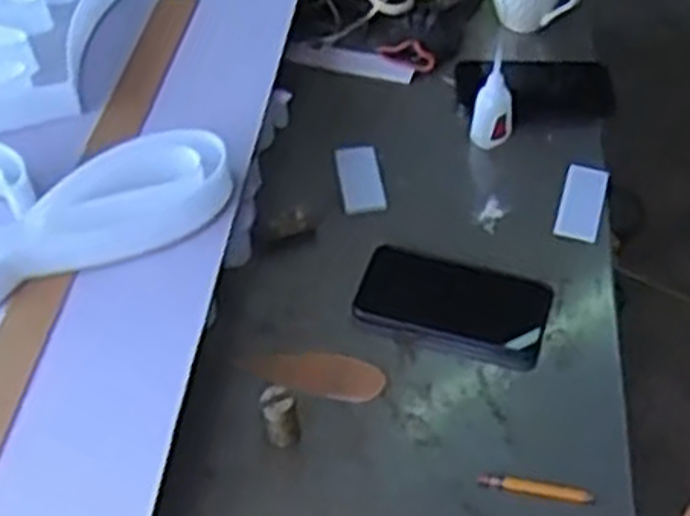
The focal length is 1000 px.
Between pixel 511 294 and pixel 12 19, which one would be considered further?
pixel 12 19

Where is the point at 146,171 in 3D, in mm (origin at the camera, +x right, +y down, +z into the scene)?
(-158, -72, 852)

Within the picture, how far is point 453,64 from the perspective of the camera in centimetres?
104.6

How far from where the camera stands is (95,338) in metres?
0.801

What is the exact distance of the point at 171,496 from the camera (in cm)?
76.1

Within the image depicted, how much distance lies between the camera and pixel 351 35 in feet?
3.534

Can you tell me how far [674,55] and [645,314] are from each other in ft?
1.918

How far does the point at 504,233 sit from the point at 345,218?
149mm

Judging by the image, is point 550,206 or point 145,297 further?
point 550,206

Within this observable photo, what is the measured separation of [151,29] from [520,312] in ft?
1.551

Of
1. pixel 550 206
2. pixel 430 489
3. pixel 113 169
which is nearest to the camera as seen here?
pixel 430 489

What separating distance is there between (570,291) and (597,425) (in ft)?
0.435

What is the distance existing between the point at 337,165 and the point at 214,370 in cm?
24.3

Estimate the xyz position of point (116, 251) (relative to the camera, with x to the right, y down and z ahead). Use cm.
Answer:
(-17.7, -0.6, 83.6)

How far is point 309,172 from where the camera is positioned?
97.2 cm

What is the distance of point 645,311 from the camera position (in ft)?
5.693

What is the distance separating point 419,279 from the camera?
87.8 centimetres

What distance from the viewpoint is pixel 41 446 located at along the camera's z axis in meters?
0.748

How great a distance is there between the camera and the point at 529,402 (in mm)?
811

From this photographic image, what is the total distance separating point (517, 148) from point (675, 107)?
1.079 metres

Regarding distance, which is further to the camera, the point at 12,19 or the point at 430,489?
the point at 12,19

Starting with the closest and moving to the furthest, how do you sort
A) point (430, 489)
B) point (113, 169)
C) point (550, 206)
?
point (430, 489) < point (113, 169) < point (550, 206)

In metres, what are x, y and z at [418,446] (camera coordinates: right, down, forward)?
(0.058, 0.147, 0.791)
